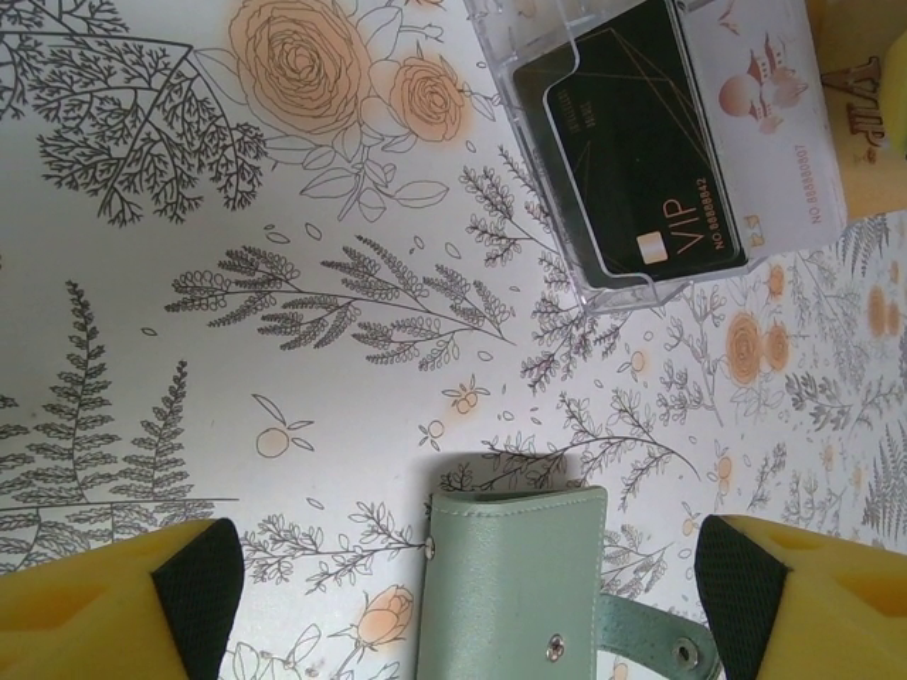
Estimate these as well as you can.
Question: which is closer to the gripper's fingertips, the card holder located at <517, 581> or the pale pink card located at <773, 128>? give the object's name.
Answer: The card holder

Question: In the photo, does the dark VIP card located at <631, 135> need to be moved right or left to come in line with the stationary gripper?
Answer: Left

Question: Image-space vertical direction of the card holder located at <517, 581> relative to the dark VIP card located at <631, 135>: up or down?
Answer: Down

